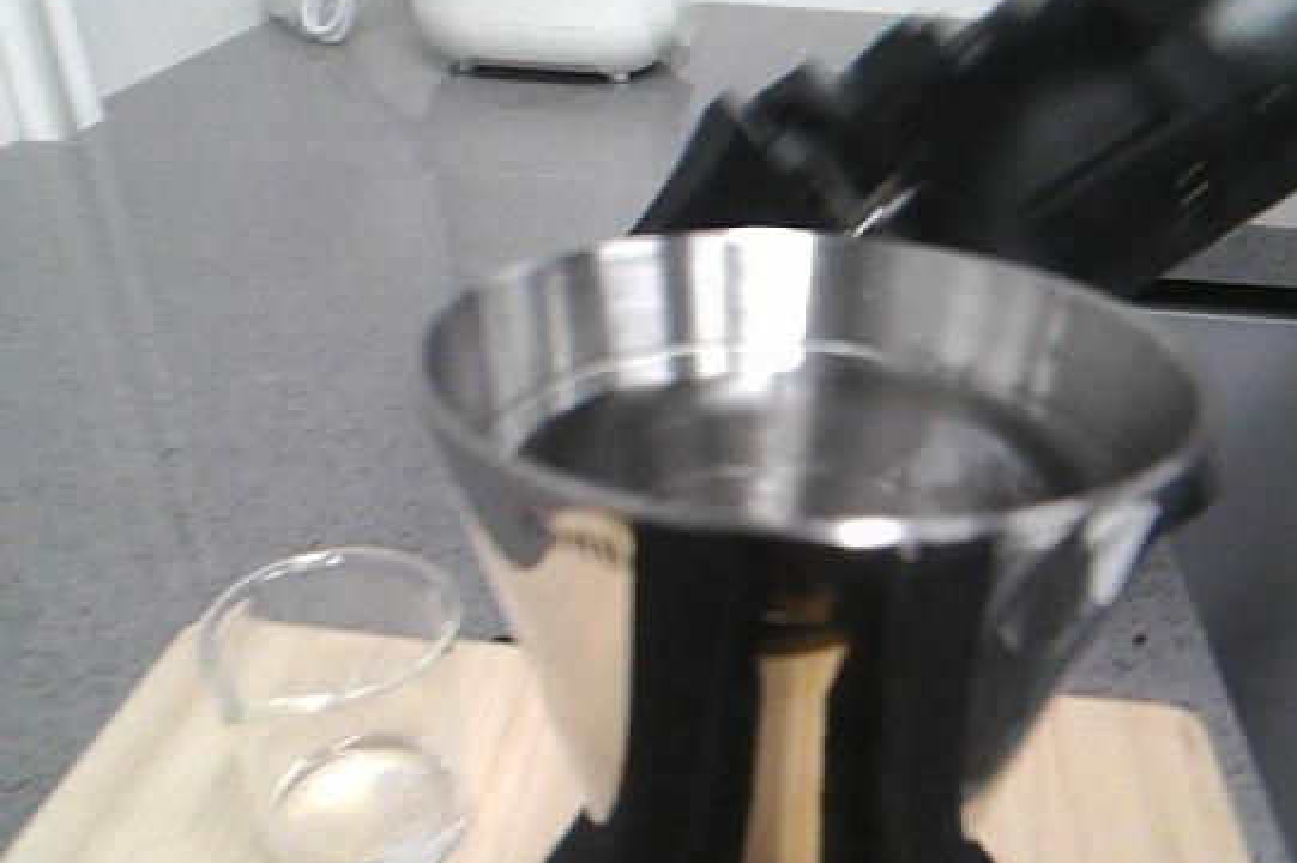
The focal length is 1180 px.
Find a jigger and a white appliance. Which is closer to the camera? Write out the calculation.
Jigger: pixel (811, 495), depth ~ 10.2 cm
White appliance: pixel (610, 22), depth ~ 89.1 cm
Comparison: 10.2 < 89.1
Closer to the camera: jigger
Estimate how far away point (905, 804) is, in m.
0.068
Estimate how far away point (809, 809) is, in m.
0.067
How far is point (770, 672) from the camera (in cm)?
6.1
